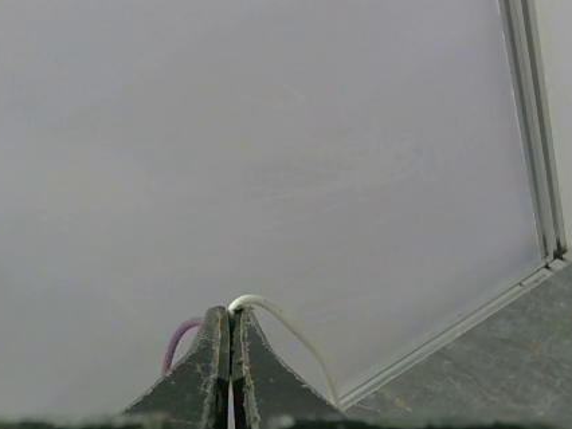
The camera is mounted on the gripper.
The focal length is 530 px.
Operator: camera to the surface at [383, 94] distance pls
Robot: 73.7 centimeters
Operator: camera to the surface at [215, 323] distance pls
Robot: 12.7 centimeters
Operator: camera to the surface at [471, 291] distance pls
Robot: 93.8 centimeters
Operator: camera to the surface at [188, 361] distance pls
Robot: 9.9 centimeters
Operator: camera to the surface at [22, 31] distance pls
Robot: 53.9 centimeters
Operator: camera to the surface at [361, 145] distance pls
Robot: 75.0 centimeters
